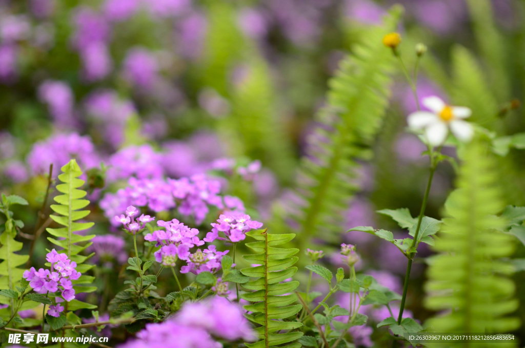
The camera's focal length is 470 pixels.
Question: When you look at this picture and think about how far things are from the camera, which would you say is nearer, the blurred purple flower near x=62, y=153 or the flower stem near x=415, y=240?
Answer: The flower stem

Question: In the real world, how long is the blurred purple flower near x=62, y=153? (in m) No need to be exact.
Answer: 0.05 metres

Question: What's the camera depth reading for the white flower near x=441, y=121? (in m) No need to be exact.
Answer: 0.22 metres

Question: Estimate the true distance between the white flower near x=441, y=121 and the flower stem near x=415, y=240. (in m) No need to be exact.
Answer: 0.06 metres

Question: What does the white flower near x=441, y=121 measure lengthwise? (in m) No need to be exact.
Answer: 0.03 metres

